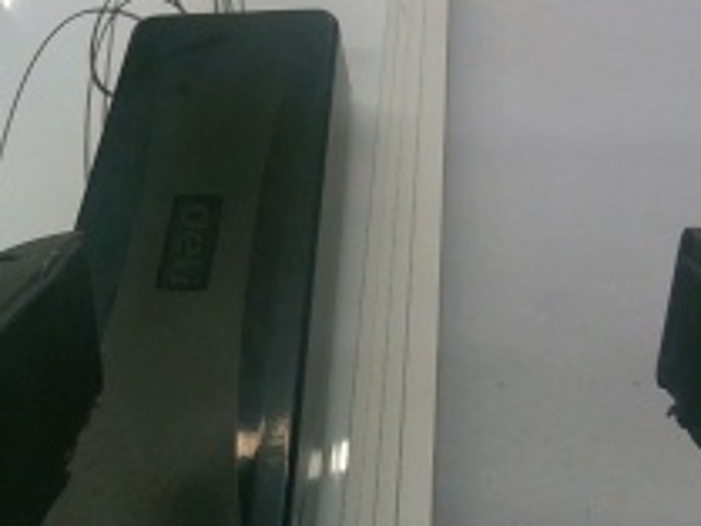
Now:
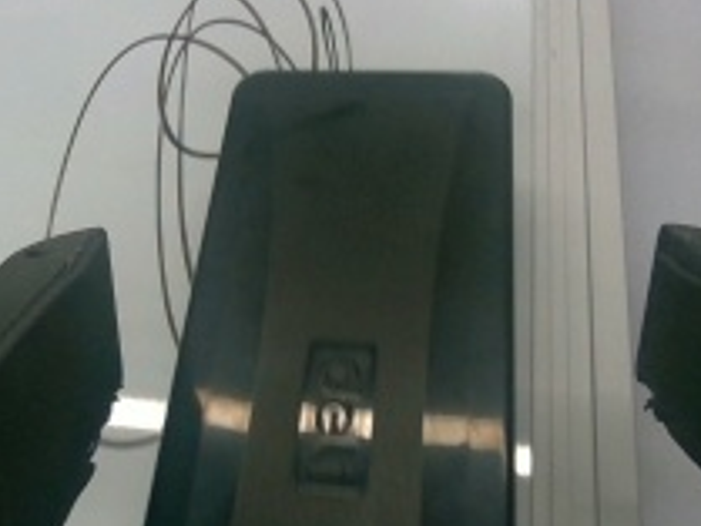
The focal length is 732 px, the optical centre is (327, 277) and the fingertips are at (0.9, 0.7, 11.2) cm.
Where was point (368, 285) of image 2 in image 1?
[220, 157]
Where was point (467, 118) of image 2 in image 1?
[305, 41]
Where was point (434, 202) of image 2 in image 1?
[274, 100]
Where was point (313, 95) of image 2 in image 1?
[191, 30]
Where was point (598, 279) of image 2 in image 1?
[420, 201]
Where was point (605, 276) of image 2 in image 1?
[425, 201]
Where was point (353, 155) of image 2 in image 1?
[218, 70]
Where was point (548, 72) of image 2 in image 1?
[397, 23]
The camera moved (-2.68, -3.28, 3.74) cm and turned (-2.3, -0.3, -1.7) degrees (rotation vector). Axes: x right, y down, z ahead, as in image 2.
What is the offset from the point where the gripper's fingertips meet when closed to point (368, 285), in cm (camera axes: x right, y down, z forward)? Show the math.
In image 1: (220, 157)
Lens distortion: small
Without the rotation = (220, 157) rotated by (2.3, 0.3, 1.7) degrees = (227, 124)
Parallax in y = 124 - 285 = -161 px
Pixels from centre = 124 - 277 = -153 px
Depth = (focal length * move down - pixels from centre * move ahead) / parallax = (732 * (-3.28) - (-153) * 3.74) / (-161) = (-2400.96 - (-572.22)) / (-161) = -1828.74 / (-161) = 11.4 cm
Right of the camera = (x - centre x) * depth / focal length = (368 - 327) * 11.4 / 732 = 0.6 cm
Down from the camera = (y - centre y) * depth / focal length = (285 - 277) * 11.4 / 732 = 0.1 cm
Offset = (right, down, depth) - fingertips = (0.6, 0.1, 11.4) - (0.9, 0.7, 11.2) = (-0.3, -0.6, 0.2) cm
Would closing now pinch that exact spot? yes
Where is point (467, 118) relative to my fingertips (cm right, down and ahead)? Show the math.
In image 1: (305, 41)
Lens distortion: small
Without the rotation = (305, 41) rotated by (2.3, 0.3, 1.7) degrees = (316, 8)
Parallax in x = 316 - 467 = -151 px
Pixels from centre = 316 - 327 = -11 px
Depth = (focal length * move right - pixels from centre * move ahead) / parallax = (732 * (-2.68) - (-11) * 3.74) / (-151) = (-1961.76 - (-41.14)) / (-151) = -1920.62 / (-151) = 12.7 cm
Right of the camera = (x - centre x) * depth / focal length = (467 - 327) * 12.7 / 732 = 2.4 cm
Down from the camera = (y - centre y) * depth / focal length = (118 - 277) * 12.7 / 732 = -2.8 cm
Offset = (right, down, depth) - fingertips = (2.4, -2.8, 12.7) - (0.9, 0.7, 11.2) = (1.5, -3.5, 1.5) cm
Would closing now pinch that exact spot? no
